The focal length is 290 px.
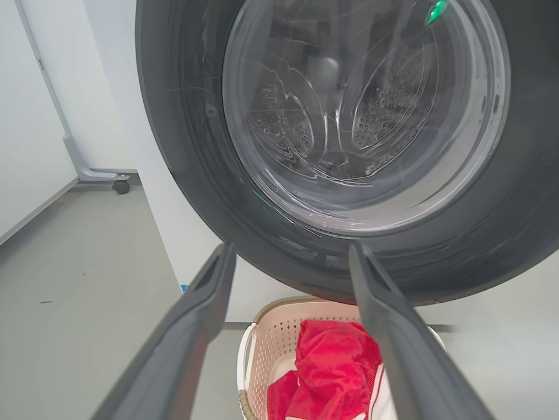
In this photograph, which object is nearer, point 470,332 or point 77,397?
point 77,397

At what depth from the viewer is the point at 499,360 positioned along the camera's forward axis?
1.849 feet

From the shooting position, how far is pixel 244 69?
35.3cm

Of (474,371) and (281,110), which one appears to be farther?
(474,371)

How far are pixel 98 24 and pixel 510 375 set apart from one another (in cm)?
91.2

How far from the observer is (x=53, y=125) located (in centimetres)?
100.5

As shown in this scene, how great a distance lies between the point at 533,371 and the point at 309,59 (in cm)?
76.7

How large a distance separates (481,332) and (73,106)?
4.614ft

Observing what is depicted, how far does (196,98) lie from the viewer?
0.353 meters

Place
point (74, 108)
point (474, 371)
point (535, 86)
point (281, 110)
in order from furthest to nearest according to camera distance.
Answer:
1. point (74, 108)
2. point (474, 371)
3. point (281, 110)
4. point (535, 86)

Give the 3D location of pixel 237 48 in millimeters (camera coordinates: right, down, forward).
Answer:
(-47, -185, 336)

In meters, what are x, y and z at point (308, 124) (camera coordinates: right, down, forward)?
(0.041, -0.117, 0.396)

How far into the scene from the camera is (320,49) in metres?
0.344

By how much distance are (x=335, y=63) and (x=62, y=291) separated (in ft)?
2.252

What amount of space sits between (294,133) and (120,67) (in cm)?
22.7

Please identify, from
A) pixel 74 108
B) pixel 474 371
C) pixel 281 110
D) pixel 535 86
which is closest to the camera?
pixel 535 86

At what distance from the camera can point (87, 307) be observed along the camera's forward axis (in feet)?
1.907

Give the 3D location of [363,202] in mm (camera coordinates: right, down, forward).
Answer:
(123, -10, 409)

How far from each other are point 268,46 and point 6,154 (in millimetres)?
944

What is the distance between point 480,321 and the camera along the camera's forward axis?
0.650 metres

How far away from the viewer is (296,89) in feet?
1.228

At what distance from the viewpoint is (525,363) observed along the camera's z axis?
0.560m

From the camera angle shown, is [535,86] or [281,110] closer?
[535,86]
